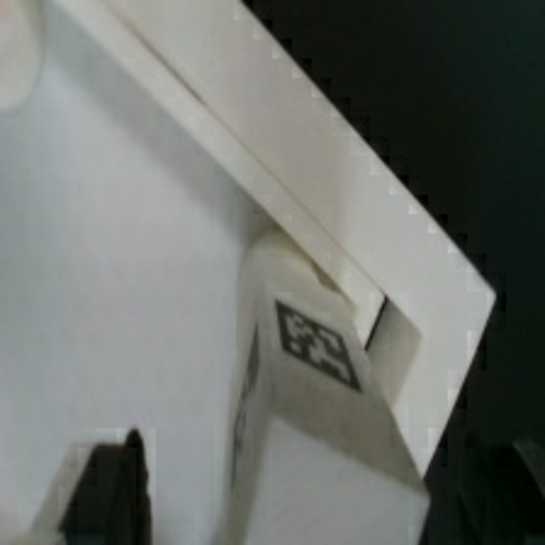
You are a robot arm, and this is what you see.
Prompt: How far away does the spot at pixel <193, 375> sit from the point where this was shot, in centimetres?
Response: 16.0 centimetres

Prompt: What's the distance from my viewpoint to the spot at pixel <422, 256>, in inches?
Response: 5.2 inches

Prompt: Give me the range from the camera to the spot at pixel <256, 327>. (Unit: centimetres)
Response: 9.7 centimetres

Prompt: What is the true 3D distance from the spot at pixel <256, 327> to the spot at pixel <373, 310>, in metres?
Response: 0.053 metres

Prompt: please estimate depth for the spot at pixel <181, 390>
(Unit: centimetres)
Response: 16.1 centimetres

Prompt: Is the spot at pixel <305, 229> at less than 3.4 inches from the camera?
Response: no

